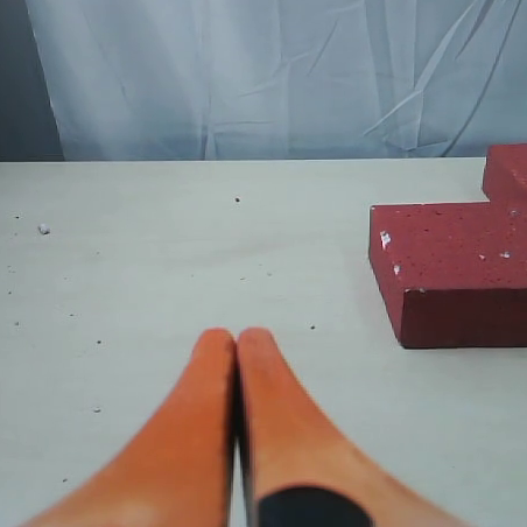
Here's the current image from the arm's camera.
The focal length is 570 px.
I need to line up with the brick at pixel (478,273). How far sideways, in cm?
16.4 cm to the right, approximately.
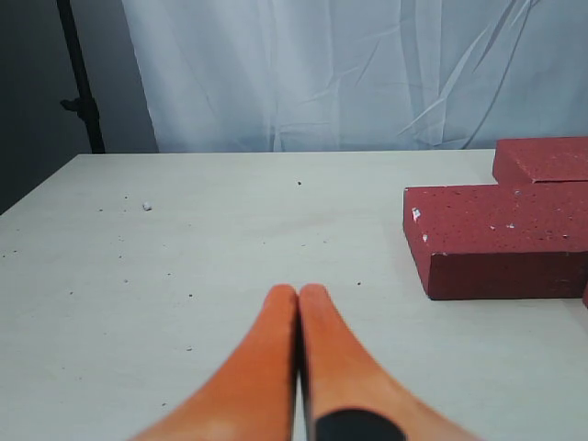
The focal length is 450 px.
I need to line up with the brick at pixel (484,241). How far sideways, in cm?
16.0 cm to the right, approximately.
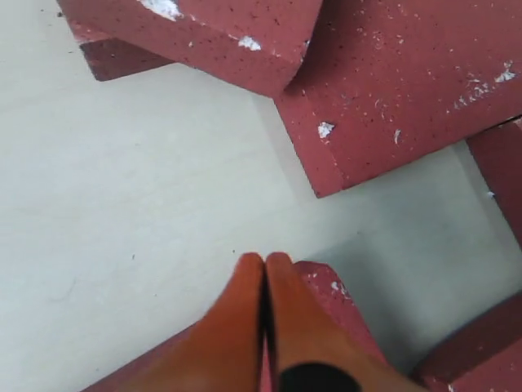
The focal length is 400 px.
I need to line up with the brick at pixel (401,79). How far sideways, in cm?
8.5 cm to the right, approximately.
